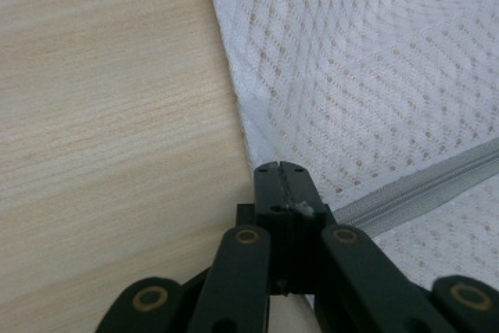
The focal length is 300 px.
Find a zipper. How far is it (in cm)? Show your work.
Position in the image: (447, 182)
Endpoints: (439, 162), (455, 196)
Size in pixels = √((455 − 439)² + (196 − 162)²) = 38 px
True size ≈ 1.9 cm
Depth = focal length × true size / size in pixels = 300 × 1.9 / 38 = 15.0 cm
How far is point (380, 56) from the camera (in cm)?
14.2
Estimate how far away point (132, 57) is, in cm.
11.7
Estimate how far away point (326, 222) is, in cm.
8.0
